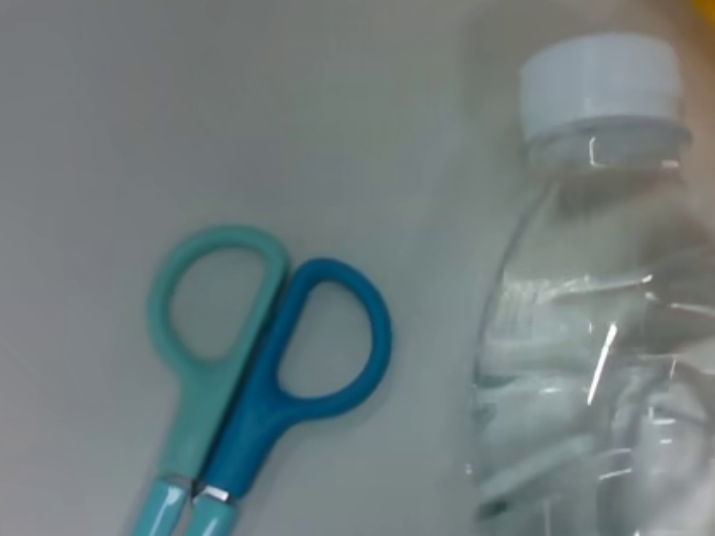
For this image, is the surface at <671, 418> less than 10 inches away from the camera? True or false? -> true
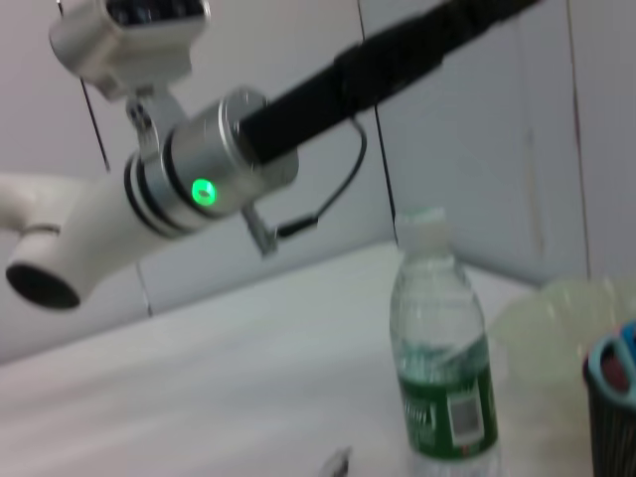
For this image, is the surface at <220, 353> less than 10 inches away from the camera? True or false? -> false
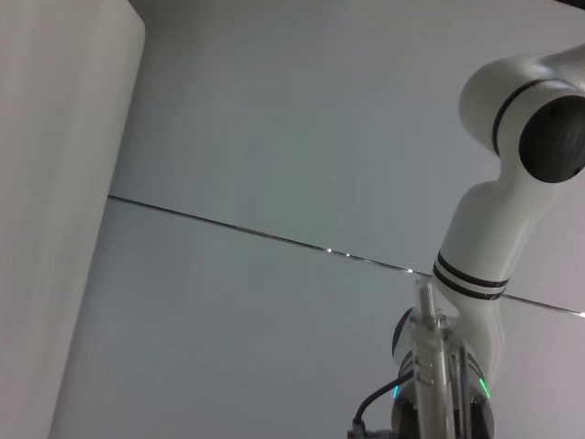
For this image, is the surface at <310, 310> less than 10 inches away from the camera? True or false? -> false
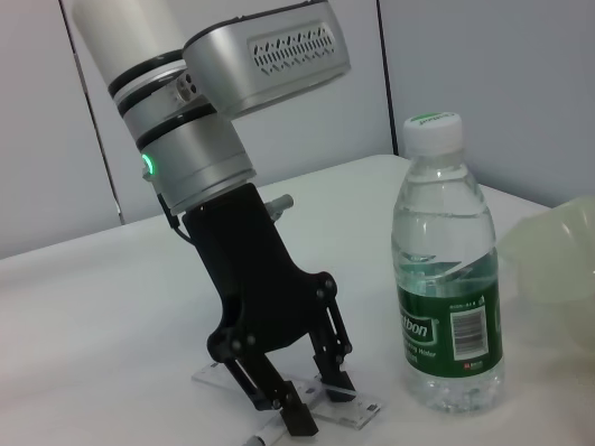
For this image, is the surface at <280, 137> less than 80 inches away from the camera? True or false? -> true
